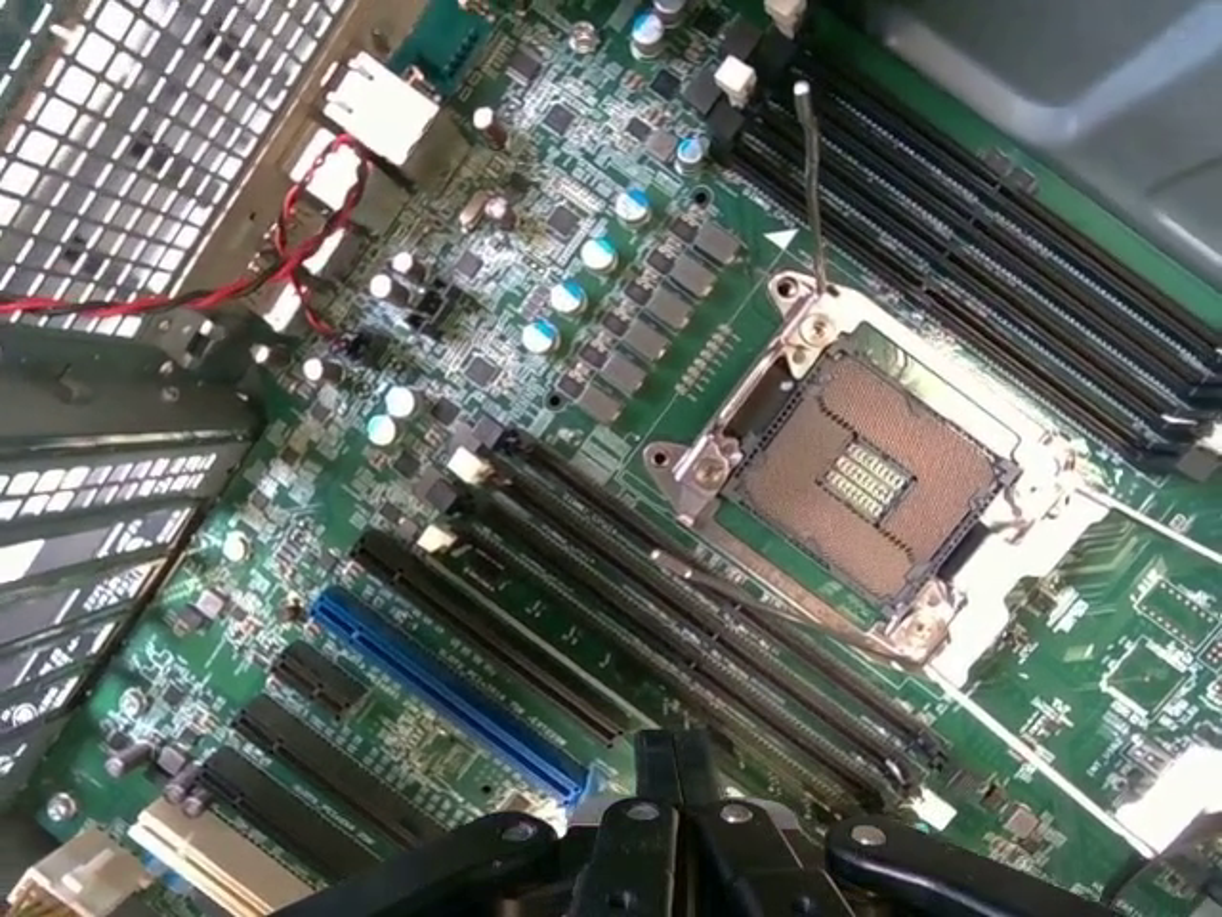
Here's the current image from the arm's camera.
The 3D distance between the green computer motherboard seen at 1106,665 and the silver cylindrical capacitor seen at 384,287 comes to 8.5 inches.
